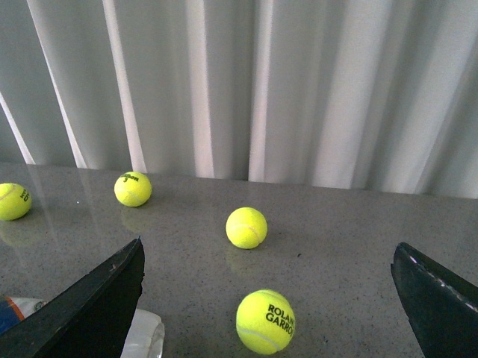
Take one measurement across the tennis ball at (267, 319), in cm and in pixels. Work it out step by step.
Real size ≈ 6.5 cm
Opposite edges: (238, 335), (291, 308)
Size in the image = sqrt((291 - 238)^2 + (335 - 308)^2) = 59 px
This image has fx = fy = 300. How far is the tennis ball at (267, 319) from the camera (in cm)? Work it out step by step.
Depth = focal length * real size / size in the image = 300 * 6.5 / 59 = 33.1 cm
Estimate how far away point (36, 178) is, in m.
0.668
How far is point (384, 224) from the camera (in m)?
0.558
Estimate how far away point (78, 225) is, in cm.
53.4
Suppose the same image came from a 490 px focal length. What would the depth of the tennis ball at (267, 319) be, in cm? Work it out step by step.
Depth = focal length * real size / size in the image = 490 * 6.5 / 59 = 54.0 cm
